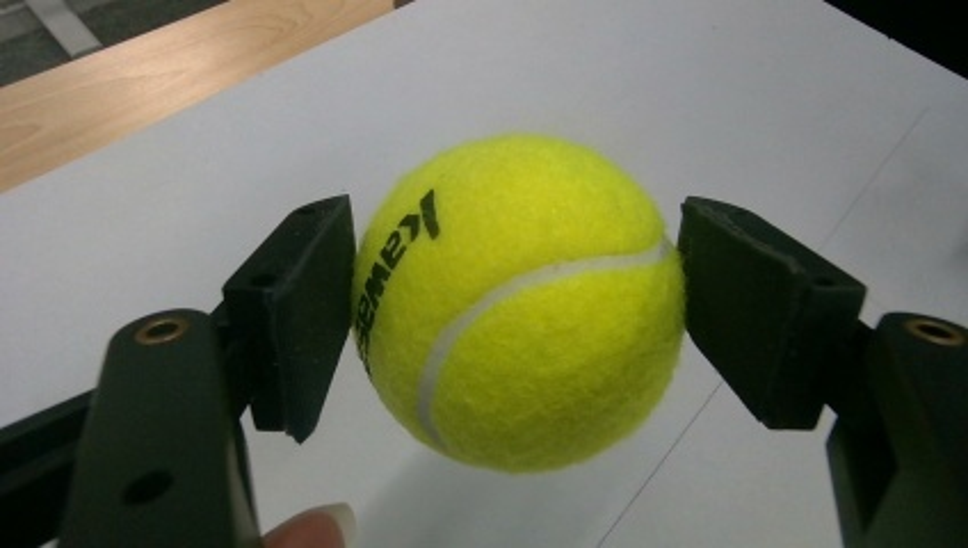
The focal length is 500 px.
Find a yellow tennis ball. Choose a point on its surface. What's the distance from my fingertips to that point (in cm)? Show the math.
Where the fingertips would meet: at (505, 252), depth ~ 10.8 cm
Yellow tennis ball: at (519, 302), depth ~ 6.6 cm
Ahead = object depth - fingertip depth = 6.6 - 10.8 = -4.2 cm
Right of the fingertips ~ 0.0 cm
Down from the fingertips ~ 0.8 cm
Total distance = sqrt(ahead**2 + right**2 + down**2) = sqrt((-4.2)**2 + 0.0**2 + 0.8**2) = 4.3 cm
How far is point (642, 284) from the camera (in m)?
0.073
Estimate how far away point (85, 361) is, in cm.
20.2
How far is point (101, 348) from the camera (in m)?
0.205
